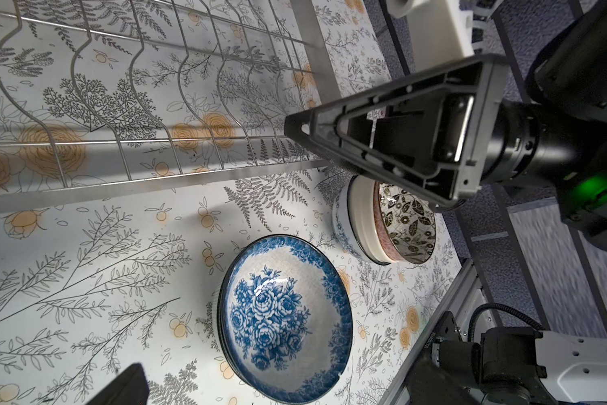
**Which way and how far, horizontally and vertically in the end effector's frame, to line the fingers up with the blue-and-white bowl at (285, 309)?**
8 mm right, 103 mm down

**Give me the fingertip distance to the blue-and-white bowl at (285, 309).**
approximately 170 mm

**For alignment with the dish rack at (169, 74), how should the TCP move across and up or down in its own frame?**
109 mm left, 86 mm up

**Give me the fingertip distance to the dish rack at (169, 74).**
approximately 284 mm

